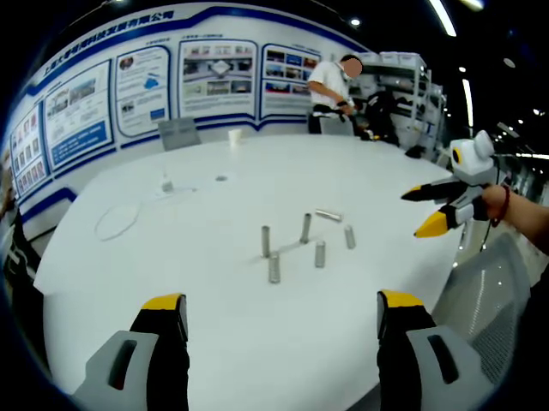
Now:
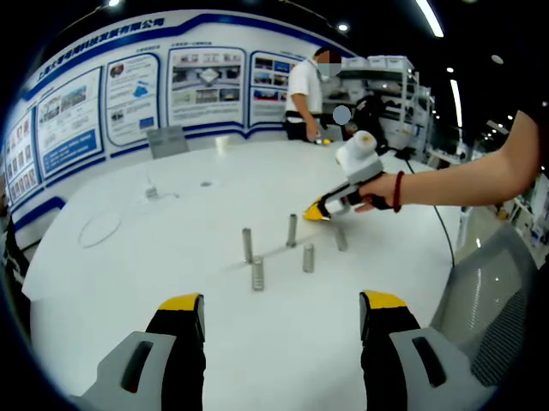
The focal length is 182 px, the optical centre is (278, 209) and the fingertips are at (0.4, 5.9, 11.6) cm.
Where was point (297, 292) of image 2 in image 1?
[309, 285]
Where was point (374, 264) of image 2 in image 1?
[380, 262]
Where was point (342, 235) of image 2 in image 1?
[351, 234]
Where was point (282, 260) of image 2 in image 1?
[296, 255]
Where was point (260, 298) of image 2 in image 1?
[276, 291]
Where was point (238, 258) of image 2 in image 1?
[255, 252]
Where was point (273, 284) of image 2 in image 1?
[288, 278]
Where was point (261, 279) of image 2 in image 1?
[277, 272]
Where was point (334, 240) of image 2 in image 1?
[344, 237]
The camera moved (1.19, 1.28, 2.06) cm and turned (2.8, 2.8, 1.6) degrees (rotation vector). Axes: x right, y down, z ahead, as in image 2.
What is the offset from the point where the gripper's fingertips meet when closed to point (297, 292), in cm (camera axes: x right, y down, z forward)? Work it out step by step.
Match in image 1: (309, 285)
Lens distortion: small
Without the rotation = (309, 285) rotated by (-2.8, -2.8, -1.6) degrees = (303, 294)
Disparity in x = 303 - 297 = 6 px, too small to triangulate
Depth by eye ≈ 22.0 cm
Right of the camera ≈ 2.4 cm
Down from the camera ≈ 10.8 cm
From the fingertips = (right, down, depth) - fingertips = (2.4, 10.8, 22.0) - (0.4, 5.9, 11.6) = (2.0, 4.9, 10.4) cm
If I closed now, would that point be between the fingertips? no
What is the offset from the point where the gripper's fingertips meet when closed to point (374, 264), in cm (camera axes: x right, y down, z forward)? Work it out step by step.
Match in image 1: (380, 262)
Lens distortion: too large to triangulate
Depth by eye ≈ 26.1 cm
Right of the camera ≈ 15.8 cm
Down from the camera ≈ 9.0 cm
From the fingertips = (right, down, depth) - fingertips = (15.8, 9.0, 26.1) - (0.4, 5.9, 11.6) = (15.4, 3.1, 14.5) cm
If I closed now, would that point be between the fingertips? no
